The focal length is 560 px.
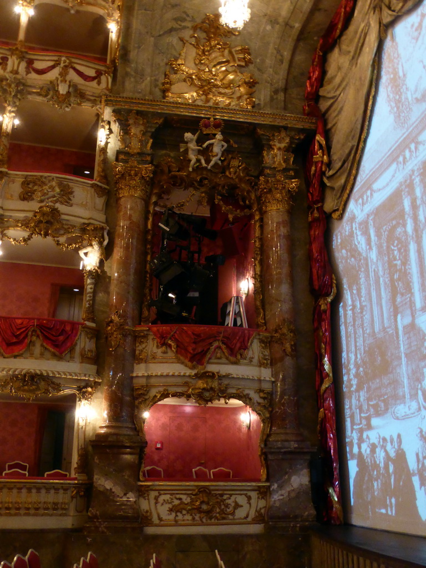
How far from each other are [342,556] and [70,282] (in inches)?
350

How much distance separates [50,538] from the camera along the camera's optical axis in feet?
31.1

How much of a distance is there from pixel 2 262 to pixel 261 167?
6.66m

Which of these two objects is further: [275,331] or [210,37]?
[210,37]

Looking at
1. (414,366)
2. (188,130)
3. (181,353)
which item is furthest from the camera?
(188,130)

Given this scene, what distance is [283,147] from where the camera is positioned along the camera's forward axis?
41.3ft

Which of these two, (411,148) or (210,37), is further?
(210,37)

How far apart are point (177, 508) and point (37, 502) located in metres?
2.43

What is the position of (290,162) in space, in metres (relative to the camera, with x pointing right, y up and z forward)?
(1.76, 2.73, 12.62)

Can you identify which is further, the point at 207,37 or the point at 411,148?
the point at 207,37

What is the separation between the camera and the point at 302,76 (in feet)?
44.0

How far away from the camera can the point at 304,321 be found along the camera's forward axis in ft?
38.9

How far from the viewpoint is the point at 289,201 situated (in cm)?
1235

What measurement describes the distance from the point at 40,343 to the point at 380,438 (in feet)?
20.5

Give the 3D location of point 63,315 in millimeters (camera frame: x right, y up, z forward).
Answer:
(-3748, -786, 14031)

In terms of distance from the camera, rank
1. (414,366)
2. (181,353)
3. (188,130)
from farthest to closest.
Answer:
1. (188,130)
2. (181,353)
3. (414,366)

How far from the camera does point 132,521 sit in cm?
963

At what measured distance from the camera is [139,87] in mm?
12578

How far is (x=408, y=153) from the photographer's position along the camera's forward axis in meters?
8.55

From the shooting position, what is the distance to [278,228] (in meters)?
12.1

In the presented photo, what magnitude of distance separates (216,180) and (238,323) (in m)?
3.30

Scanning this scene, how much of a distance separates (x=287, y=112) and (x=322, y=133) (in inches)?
41.1

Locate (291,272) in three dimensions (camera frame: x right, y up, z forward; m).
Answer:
(1.67, 0.24, 11.89)
